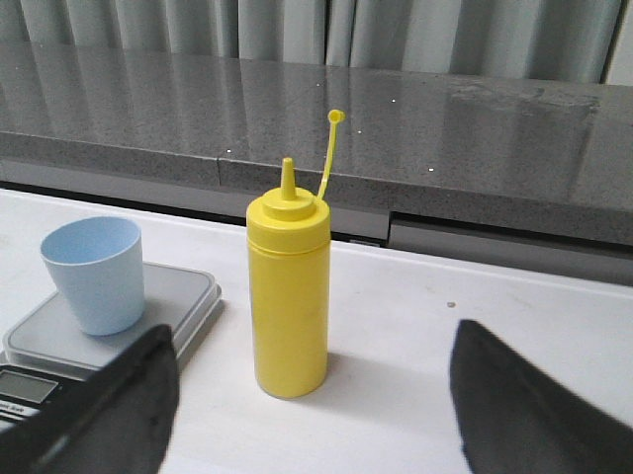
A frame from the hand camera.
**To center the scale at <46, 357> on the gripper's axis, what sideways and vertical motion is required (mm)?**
left 218, down 167

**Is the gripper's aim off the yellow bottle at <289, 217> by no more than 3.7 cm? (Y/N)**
N

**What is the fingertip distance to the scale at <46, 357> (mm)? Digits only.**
360

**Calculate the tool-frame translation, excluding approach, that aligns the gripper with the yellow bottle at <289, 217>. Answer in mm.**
left 22, down 42

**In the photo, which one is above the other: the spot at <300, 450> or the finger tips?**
the finger tips

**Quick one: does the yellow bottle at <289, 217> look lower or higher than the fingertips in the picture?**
higher

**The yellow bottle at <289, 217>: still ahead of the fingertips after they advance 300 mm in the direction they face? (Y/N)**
N

